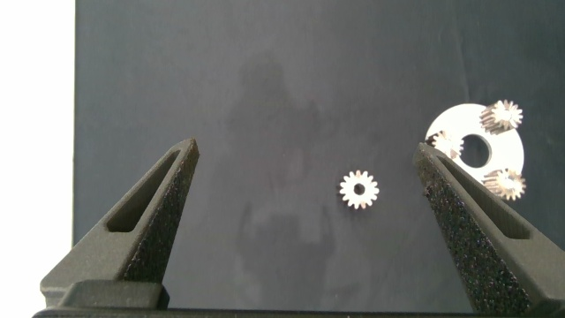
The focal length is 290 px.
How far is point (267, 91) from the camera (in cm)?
42.8
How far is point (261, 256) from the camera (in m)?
0.389
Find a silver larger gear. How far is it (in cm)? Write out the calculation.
Location: (359, 190)
Endpoints: (352, 172), (365, 206)
Span in pixels = √((365 - 352)² + (206 - 172)²) = 36 px
Physical span ≈ 4.9 cm
Depth = focal length × physical span / span in pixels = 290 × 4.9 / 36 = 39.5 cm
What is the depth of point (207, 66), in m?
0.433
